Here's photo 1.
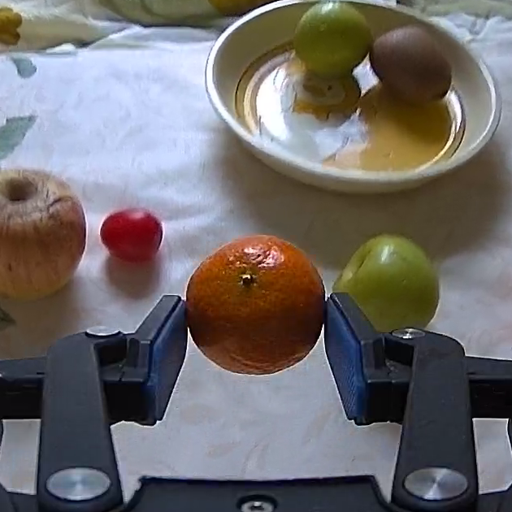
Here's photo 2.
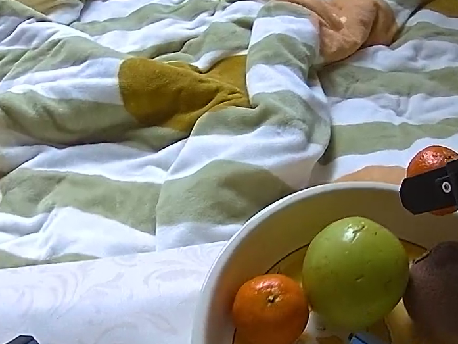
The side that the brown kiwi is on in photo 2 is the right.
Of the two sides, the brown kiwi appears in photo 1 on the right.
